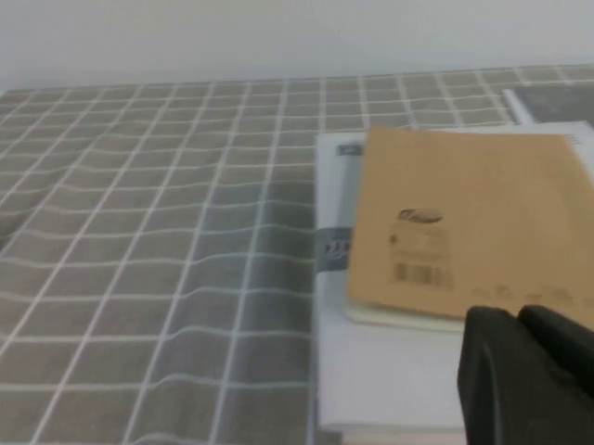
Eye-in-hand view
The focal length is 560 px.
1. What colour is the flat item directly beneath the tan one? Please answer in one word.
White
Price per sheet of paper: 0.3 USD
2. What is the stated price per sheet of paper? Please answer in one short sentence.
The stated price is 0.3 USD per sheet.
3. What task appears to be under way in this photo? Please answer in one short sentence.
The gripper appears to be approaching a stack of flat items, possibly to pick one up.
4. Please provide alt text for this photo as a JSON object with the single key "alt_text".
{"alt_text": "A dark gripper near flat, stacked items on a surface with a grid pattern."}
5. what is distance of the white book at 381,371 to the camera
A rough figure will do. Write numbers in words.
Ten inches
